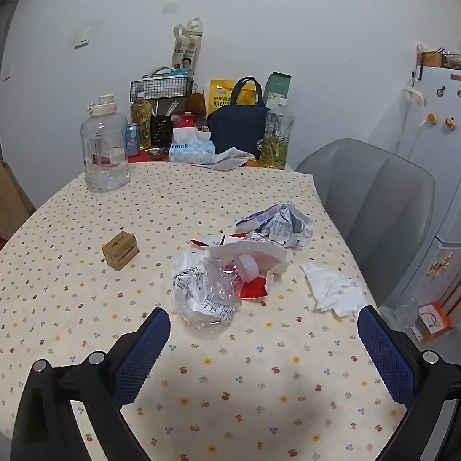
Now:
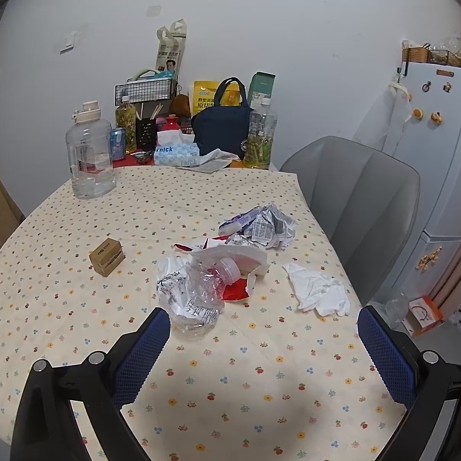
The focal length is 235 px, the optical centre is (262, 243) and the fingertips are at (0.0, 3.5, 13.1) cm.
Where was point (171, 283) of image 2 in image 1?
[189, 278]
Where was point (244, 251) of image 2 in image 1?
[264, 248]
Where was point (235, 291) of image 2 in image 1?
[253, 288]
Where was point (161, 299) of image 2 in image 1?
[177, 295]
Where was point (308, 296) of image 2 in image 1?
[325, 296]
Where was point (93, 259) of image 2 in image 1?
[105, 252]
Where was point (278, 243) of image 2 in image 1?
[295, 242]
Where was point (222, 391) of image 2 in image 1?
[237, 391]
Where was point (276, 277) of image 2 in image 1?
[293, 277]
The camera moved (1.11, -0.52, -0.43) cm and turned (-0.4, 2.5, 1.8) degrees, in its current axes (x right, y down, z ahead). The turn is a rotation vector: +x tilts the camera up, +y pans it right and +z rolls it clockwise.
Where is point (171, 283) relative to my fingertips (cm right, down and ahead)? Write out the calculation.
In image 1: (189, 278)
Lens distortion: small
Without the rotation = (189, 278) rotated by (0.4, -2.5, -1.8) degrees = (179, 279)
Parallax in x = 179 - 171 = 8 px, too small to triangulate
Depth ≈ 22.0 cm
Right of the camera ≈ -9.0 cm
Down from the camera ≈ 3.9 cm
From the fingertips = (right, down, depth) - fingertips = (-9.0, 3.9, 22.0) - (0.0, 3.5, 13.1) = (-9.0, 0.4, 8.9) cm
Would closing now pinch that exact spot? no
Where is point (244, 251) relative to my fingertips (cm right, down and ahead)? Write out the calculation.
In image 1: (264, 248)
Lens distortion: small
Without the rotation = (264, 248) rotated by (0.4, -2.5, -1.8) degrees = (254, 246)
Parallax in x = 254 - 244 = 10 px
Pixels from centre = 254 - 262 = -8 px
Depth = (focal length × move right - pixels from centre × move ahead) / parallax = (235 × 1.11 - (-8) × (-0.43)) / 10 = (260.85 - 3.44) / 10 = 257.41 / 10 = 25.7 cm
Right of the camera = (x - centre x) × depth / focal length = (244 - 262) × 25.7 / 235 = -2.0 cm
Down from the camera = (y - centre y) × depth / focal length = (251 - 243) × 25.7 / 235 = 0.9 cm
From the fingertips = (right, down, depth) - fingertips = (-2.0, 0.9, 25.7) - (0.0, 3.5, 13.1) = (-2.0, -2.6, 12.6) cm
Would closing now pinch that exact spot? no
